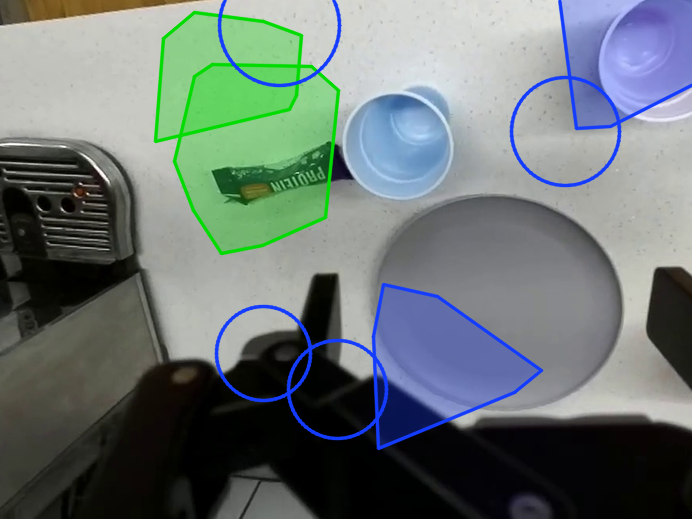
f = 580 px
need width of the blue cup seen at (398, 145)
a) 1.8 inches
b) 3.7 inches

b

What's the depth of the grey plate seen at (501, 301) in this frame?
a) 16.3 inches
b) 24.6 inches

b

